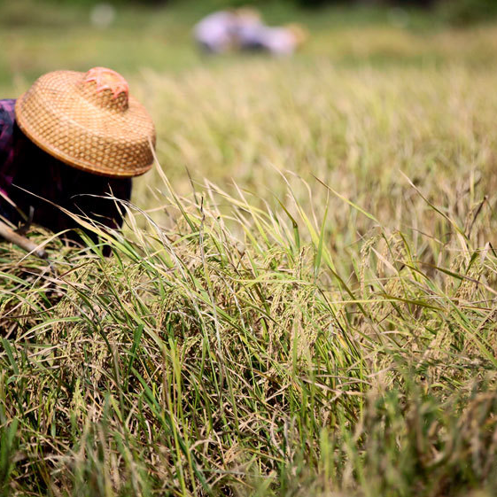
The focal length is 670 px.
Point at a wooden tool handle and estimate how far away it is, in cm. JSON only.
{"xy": [11, 235], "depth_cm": 188.3}
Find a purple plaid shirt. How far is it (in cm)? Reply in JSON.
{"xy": [11, 166], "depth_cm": 201.2}
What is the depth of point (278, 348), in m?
1.829
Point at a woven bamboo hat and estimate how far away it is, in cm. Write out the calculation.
Pixel: (88, 122)
Endpoints: (24, 94), (151, 151)
Span in pixels = √((151 - 24)² + (151 - 94)²) = 139 px
Real span ≈ 38.0 cm
Depth = focal length × real span / span in pixels = 670 × 38.0 / 139 = 183.2 cm
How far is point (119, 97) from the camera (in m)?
1.878
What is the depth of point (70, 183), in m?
2.046
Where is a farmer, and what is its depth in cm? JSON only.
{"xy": [41, 152], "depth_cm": 203.5}
